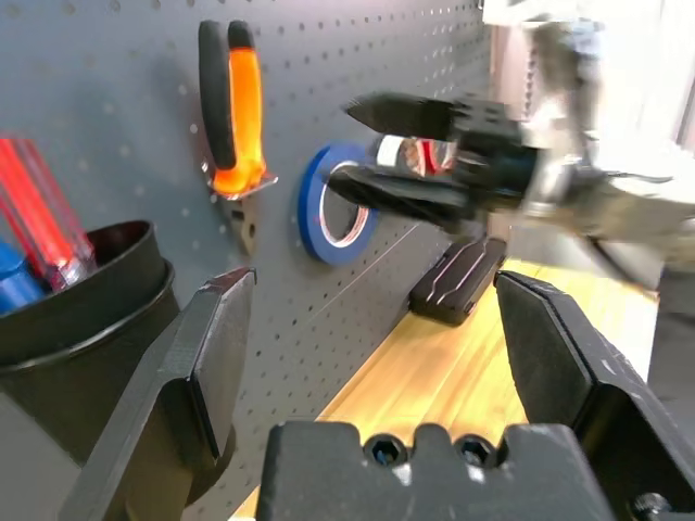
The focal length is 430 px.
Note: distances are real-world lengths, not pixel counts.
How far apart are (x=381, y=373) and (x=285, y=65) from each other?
1.157ft

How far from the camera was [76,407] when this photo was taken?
15.8cm

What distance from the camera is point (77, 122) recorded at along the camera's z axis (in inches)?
8.80

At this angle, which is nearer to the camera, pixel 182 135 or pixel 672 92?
pixel 182 135

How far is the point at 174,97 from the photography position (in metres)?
0.265

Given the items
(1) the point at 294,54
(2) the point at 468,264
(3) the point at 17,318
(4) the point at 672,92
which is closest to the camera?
(3) the point at 17,318

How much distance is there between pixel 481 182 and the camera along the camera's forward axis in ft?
0.872

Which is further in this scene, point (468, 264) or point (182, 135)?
point (468, 264)

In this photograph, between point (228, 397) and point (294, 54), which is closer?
point (228, 397)

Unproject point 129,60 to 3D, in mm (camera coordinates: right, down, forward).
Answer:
(-121, -112, 240)

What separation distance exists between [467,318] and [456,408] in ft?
0.517

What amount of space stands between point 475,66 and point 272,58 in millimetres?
430

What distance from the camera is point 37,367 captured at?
0.145 metres

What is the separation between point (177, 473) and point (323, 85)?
349 millimetres

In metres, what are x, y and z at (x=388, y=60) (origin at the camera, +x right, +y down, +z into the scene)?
(0.046, -0.210, 0.448)

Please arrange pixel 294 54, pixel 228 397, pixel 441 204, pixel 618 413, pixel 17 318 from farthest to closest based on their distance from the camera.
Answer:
pixel 294 54 > pixel 441 204 > pixel 17 318 > pixel 228 397 > pixel 618 413

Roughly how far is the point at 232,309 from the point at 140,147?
19.1 centimetres

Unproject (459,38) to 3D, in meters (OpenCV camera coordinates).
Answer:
(0.158, -0.302, 0.580)

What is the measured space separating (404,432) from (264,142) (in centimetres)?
31.6

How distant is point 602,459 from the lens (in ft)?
0.254

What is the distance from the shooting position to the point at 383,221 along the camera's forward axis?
503mm

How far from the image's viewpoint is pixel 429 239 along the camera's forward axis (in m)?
0.624

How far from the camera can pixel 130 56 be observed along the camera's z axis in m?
0.240
